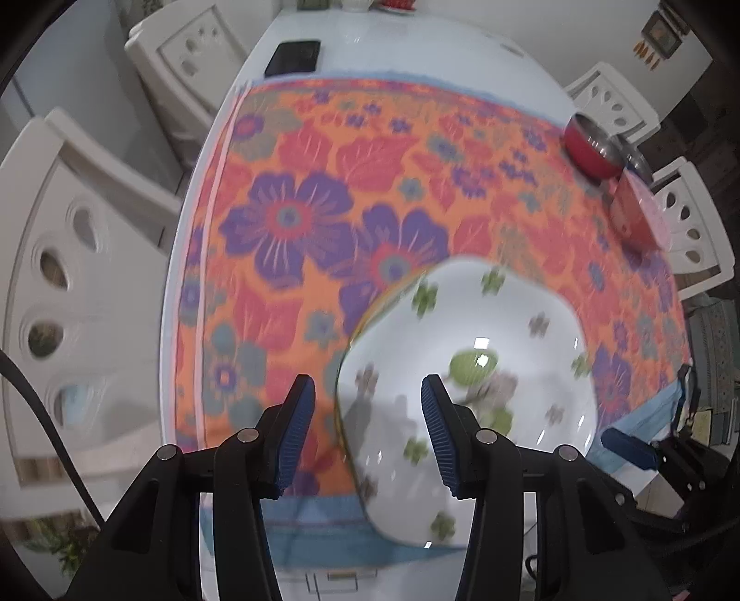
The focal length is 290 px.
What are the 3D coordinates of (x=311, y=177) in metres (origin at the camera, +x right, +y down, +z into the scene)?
(-0.050, -0.118, 0.235)

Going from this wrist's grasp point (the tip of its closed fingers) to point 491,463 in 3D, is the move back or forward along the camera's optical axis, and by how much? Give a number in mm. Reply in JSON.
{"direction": "back", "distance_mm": 67}

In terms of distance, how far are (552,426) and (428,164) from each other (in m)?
0.265

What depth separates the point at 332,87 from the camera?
285 mm

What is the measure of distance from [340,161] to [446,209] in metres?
0.110

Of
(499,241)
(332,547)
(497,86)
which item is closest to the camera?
(332,547)

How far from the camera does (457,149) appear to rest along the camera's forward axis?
272mm

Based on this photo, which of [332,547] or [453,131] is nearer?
[332,547]

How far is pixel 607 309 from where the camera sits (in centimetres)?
24.4

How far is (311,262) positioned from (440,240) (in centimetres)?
11.0

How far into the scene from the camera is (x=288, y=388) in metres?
0.183

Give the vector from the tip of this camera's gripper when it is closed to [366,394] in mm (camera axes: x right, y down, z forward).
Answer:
(0, 12, 20)

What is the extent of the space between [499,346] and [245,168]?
10.53 inches

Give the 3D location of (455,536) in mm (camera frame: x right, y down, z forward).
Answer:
(55, 141, 127)

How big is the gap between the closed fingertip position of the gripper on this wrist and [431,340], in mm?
63

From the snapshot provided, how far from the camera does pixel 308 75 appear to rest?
0.961 ft

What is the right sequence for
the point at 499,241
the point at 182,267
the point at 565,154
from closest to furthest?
the point at 182,267 < the point at 499,241 < the point at 565,154

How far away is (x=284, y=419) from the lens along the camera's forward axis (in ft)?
0.284

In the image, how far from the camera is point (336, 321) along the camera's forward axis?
0.201 metres

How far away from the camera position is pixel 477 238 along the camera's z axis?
239 millimetres

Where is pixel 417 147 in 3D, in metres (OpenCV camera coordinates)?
(0.053, -0.170, 0.263)

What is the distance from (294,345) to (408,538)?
147mm

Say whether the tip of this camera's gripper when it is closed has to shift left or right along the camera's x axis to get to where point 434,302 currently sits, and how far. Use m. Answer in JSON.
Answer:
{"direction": "right", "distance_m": 0.042}

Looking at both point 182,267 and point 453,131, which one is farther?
point 453,131

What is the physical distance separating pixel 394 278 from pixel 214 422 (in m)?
0.171

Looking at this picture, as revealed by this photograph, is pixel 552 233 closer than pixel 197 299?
No

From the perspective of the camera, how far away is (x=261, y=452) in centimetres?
7.1
